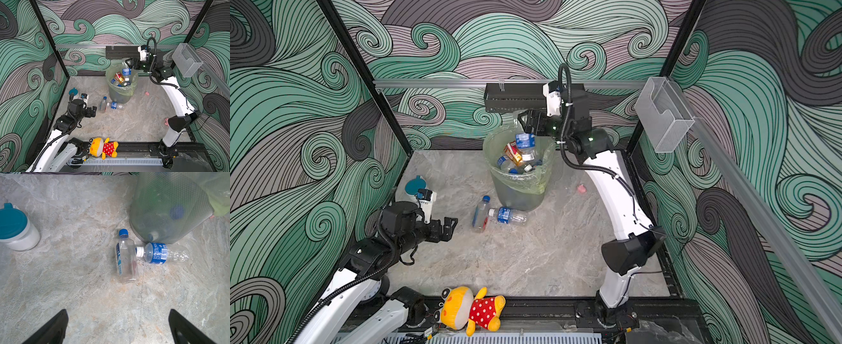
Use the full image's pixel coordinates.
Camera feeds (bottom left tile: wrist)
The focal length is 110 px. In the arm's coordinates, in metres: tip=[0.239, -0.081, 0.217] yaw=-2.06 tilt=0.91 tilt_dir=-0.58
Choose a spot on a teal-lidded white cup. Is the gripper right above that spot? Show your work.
Teal-lidded white cup: pixel (11, 228)
Going straight down, the gripper lands at: (107, 308)
Offset right in the image ≈ -0.238 m
Offset up in the image ≈ 0.164 m
Image right, in the arm's axes = (cos(yaw), sin(yaw)) = (cos(-2.06), sin(-2.06)) = (-0.470, -0.883)
Image up, in the arm's axes = (-sin(yaw), cos(yaw)) = (0.883, -0.470)
Move = offset right × image right + offset up × image up = -0.238 × (-0.470, -0.883) + 0.164 × (0.883, -0.470) = (0.257, 0.133) m
Goal = tip + move = (0.239, -0.081) + (0.257, 0.133) = (0.496, 0.052) m
Length of the move = √(0.257² + 0.133²) = 0.289 m
Lined up (within 0.02 m)? 0.289 ≥ 0.02, so no
